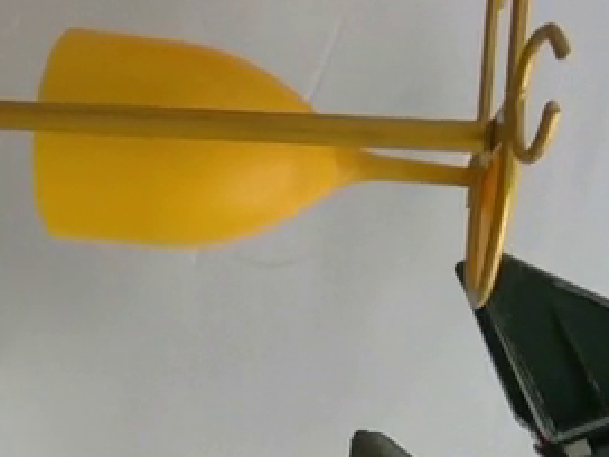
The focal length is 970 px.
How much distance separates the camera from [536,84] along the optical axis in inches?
25.69

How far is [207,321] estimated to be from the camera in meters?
0.725

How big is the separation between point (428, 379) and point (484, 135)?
43.7cm

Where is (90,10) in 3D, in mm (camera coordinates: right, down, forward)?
(-145, -145, 652)

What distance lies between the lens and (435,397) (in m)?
0.732

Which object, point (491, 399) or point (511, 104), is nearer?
point (511, 104)

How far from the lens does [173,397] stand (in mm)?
749

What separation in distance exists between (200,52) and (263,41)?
0.958ft

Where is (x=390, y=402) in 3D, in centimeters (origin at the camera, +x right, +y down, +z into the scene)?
(6.3, 13.2, 73.7)

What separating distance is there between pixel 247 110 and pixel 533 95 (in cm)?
37.1

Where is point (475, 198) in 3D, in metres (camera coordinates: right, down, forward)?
(0.056, -0.009, 0.334)

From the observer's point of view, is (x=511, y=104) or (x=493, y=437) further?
(x=493, y=437)

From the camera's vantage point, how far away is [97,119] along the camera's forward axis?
324 mm

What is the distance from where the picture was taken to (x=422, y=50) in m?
0.649

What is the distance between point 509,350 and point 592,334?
1.32 inches

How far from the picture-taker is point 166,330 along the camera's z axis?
730 millimetres

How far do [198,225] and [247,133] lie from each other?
5.1cm

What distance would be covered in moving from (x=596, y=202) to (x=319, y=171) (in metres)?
0.366

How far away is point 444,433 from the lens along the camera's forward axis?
0.743 m

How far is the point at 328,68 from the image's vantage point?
0.656 metres
